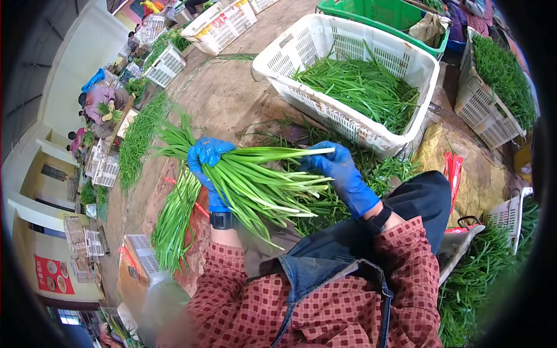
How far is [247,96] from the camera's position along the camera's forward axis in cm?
108.6

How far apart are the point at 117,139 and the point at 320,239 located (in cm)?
274.9

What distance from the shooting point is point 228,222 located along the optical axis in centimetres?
32.9

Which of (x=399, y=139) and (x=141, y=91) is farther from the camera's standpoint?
(x=141, y=91)

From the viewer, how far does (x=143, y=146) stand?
4.560 feet

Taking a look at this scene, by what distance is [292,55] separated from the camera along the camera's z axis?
2.528ft

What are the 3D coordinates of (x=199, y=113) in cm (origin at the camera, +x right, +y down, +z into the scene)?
(-55.2, -37.5, 120.1)

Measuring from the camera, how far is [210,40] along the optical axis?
1.22 m

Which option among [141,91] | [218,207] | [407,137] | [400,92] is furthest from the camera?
[141,91]

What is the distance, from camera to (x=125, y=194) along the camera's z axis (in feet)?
4.56

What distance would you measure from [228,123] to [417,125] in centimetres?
100.2

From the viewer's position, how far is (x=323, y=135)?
79.3 cm

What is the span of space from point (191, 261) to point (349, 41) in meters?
1.19

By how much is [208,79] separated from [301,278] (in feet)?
4.94

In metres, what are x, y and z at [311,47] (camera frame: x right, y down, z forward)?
(0.208, -0.642, 0.817)

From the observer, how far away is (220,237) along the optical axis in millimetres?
320

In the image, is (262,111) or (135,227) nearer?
(262,111)

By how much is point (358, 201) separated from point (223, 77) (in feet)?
4.28

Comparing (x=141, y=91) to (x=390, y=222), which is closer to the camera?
(x=390, y=222)

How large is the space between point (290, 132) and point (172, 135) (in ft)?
2.06

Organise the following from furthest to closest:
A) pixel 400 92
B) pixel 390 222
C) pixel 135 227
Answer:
pixel 135 227 > pixel 400 92 > pixel 390 222

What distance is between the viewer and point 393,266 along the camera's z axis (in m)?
0.23

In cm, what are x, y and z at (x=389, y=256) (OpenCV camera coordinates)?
(20.8, 16.7, 23.8)
